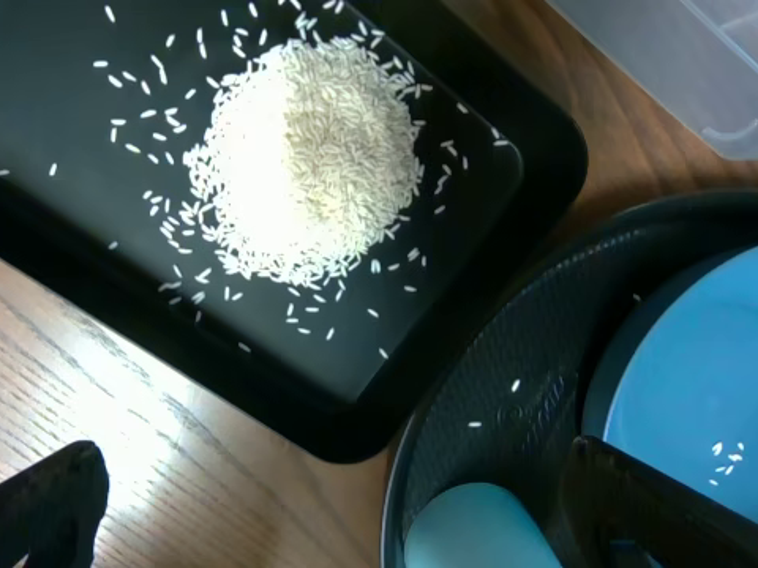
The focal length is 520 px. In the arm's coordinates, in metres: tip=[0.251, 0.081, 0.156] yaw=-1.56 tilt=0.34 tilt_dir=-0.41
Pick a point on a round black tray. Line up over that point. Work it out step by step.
Round black tray: at (537, 347)
Where the gripper would land: (286, 305)
Error right in the picture ≈ 0.135 m
Error up in the picture ≈ -0.024 m
Picture right, in the arm's axes = (cos(yaw), sin(yaw)) = (cos(-1.56), sin(-1.56)) = (0.011, -1.000)
Picture up, in the arm's axes = (-sin(yaw), cos(yaw)) = (1.000, 0.011)
Move = error right × picture right + error up × picture up = 0.135 × (0.011, -1.000) + (-0.024) × (1.000, 0.011) = (-0.023, -0.135) m
Goal = tip + move = (0.251, 0.081) + (-0.023, -0.135) = (0.228, -0.054) m
Distance to move = √((-0.023)² + (-0.135)²) = 0.137 m
Lined up already (within 0.02 m)? 0.137 ≥ 0.02, so no
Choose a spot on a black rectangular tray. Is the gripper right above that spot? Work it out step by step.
Black rectangular tray: at (333, 396)
Where the gripper would land: (286, 305)
Error right in the picture ≈ 0.024 m
Error up in the picture ≈ -0.048 m
Picture right, in the arm's axes = (cos(yaw), sin(yaw)) = (cos(-1.56), sin(-1.56)) = (0.011, -1.000)
Picture up, in the arm's axes = (-sin(yaw), cos(yaw)) = (1.000, 0.011)
Move = error right × picture right + error up × picture up = 0.024 × (0.011, -1.000) + (-0.048) × (1.000, 0.011) = (-0.048, -0.025) m
Goal = tip + move = (0.251, 0.081) + (-0.048, -0.025) = (0.203, 0.056) m
Distance to move = √((-0.048)² + (-0.025)²) = 0.054 m
Lined up (within 0.02 m)? 0.054 ≥ 0.02, so no
